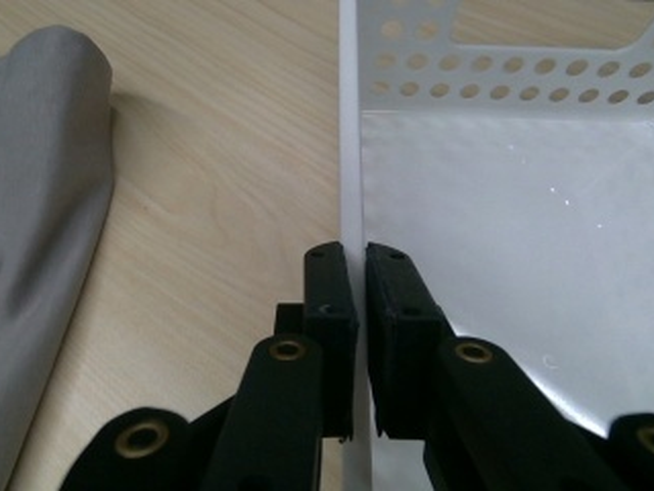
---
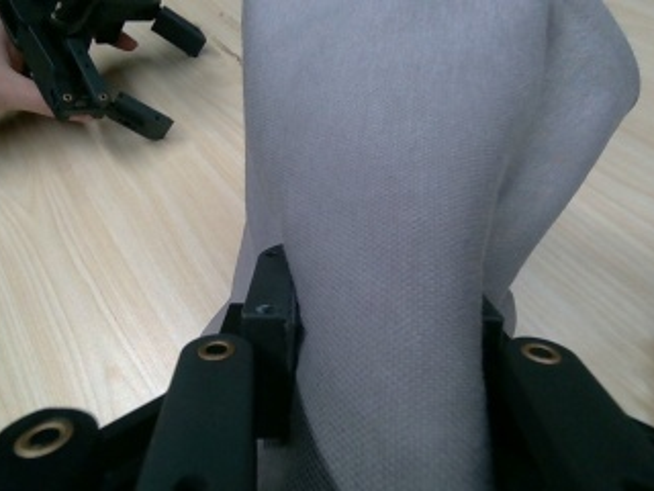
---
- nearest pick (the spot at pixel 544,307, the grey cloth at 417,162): The grey cloth at 417,162
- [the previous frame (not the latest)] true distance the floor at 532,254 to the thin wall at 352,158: 12.4 centimeters
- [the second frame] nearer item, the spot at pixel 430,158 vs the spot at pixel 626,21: The spot at pixel 430,158
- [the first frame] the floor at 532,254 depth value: 20.2 centimeters
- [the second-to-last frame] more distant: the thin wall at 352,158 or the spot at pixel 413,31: The spot at pixel 413,31
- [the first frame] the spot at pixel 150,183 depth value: 21.9 centimeters
